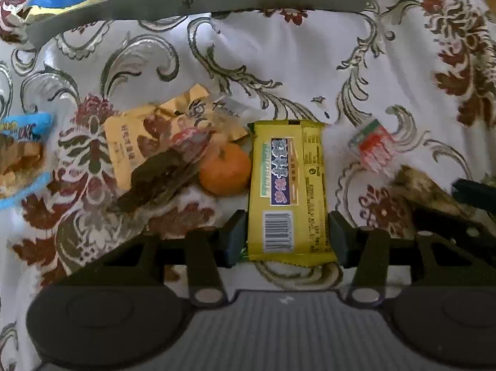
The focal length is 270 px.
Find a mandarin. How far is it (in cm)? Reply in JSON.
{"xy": [225, 169], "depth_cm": 16.2}
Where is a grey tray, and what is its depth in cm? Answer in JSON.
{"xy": [199, 3], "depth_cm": 18.9}
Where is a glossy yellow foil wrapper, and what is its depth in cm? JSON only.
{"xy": [287, 188], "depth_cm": 16.0}
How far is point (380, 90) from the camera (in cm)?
23.7
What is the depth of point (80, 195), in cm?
14.4
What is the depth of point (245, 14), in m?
0.209
